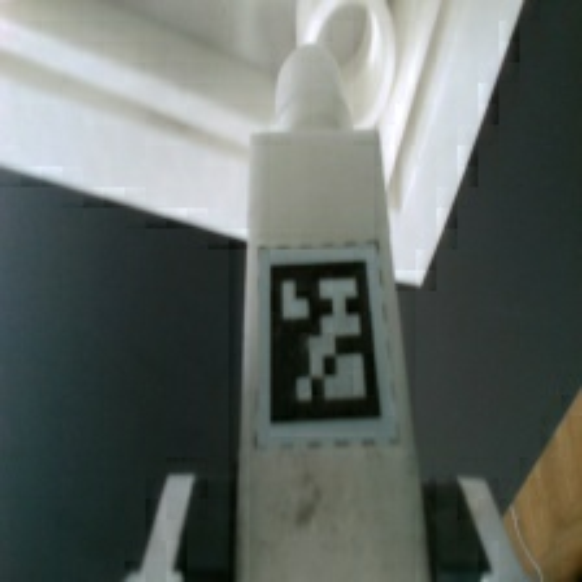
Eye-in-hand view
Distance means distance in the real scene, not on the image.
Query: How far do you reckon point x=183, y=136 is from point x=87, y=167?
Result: 3.5 cm
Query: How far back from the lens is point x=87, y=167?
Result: 14.7 cm
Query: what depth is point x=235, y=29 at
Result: 16.1 cm
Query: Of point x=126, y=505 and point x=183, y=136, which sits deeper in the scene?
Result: Point x=126, y=505
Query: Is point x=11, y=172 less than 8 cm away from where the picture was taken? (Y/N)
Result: N
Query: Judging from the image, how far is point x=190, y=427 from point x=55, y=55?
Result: 14.9 cm
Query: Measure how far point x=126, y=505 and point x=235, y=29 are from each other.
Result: 20.1 cm
